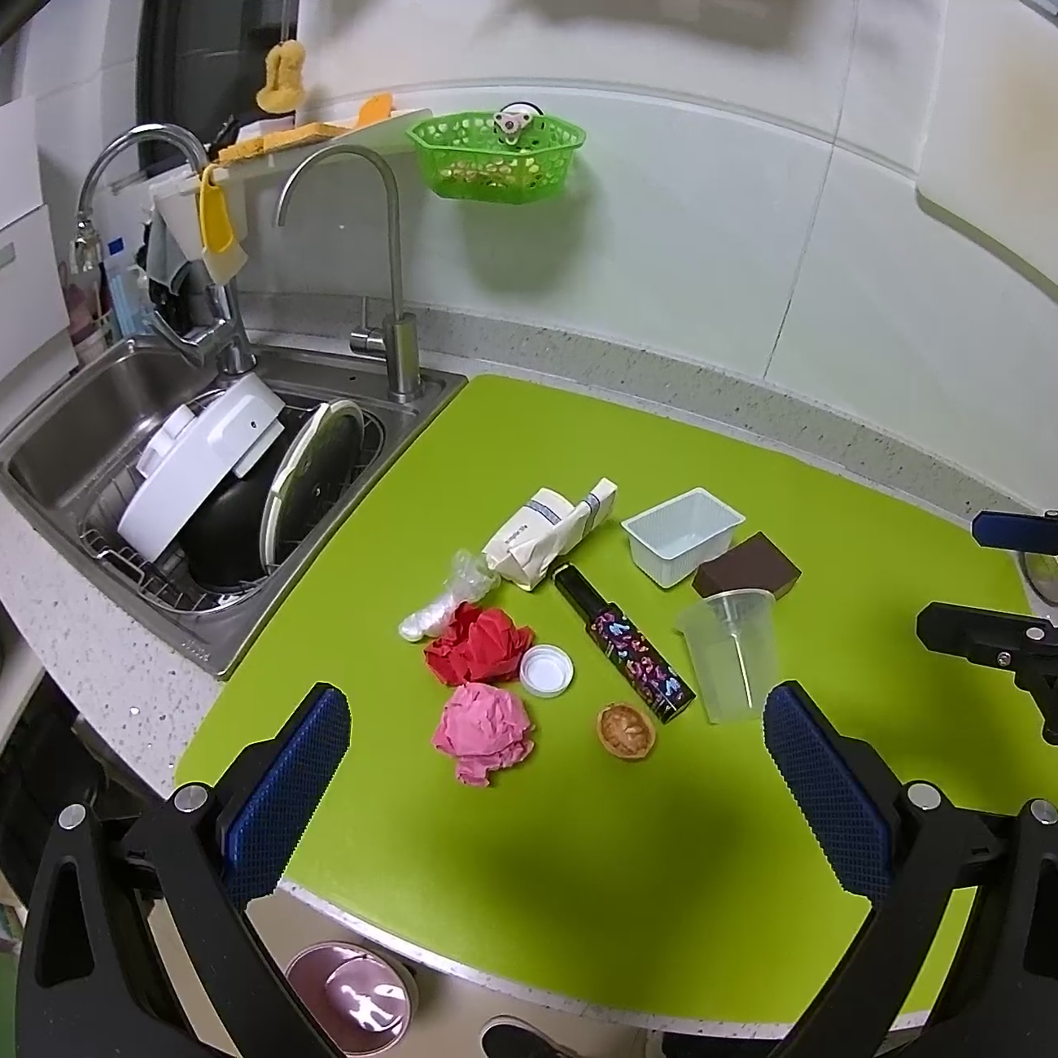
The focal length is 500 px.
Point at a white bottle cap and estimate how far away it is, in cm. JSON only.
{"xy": [547, 671], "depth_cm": 30.3}
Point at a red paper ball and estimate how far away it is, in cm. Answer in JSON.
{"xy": [478, 644], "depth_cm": 26.8}
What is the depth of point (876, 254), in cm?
33.4
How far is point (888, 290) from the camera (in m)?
0.35
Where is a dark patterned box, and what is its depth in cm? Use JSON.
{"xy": [625, 647], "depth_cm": 30.0}
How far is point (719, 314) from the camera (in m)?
0.44
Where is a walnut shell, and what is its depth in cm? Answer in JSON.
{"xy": [625, 732], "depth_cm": 28.0}
